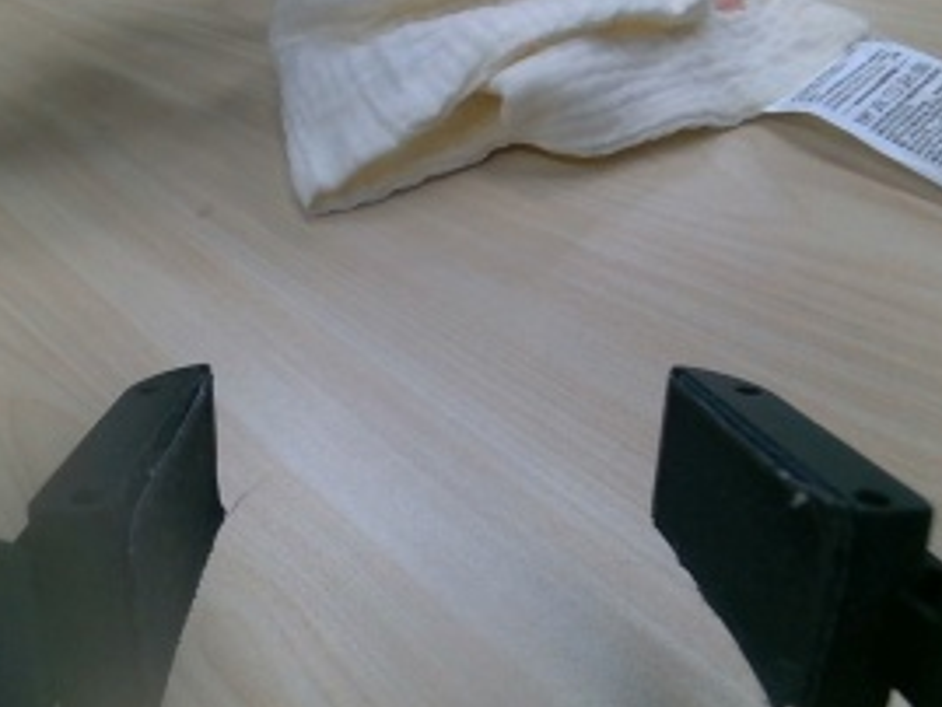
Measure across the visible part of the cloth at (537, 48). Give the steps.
Actual span ~ 17.1 cm
Opposite edges: (281, 85), (832, 7)
Apparent span = sqrt((832 - 281)**2 + (85 - 7)**2) = 556 px
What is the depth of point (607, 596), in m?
0.14
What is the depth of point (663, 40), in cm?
21.5
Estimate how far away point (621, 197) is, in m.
0.20
